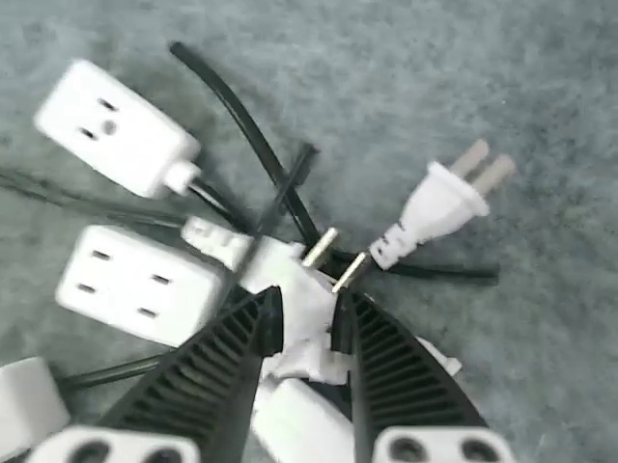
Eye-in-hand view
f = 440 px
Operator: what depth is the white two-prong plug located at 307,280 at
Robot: approximately 154 millimetres
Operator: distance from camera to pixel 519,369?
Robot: approximately 152 millimetres
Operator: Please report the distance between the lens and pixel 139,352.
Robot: approximately 174 millimetres
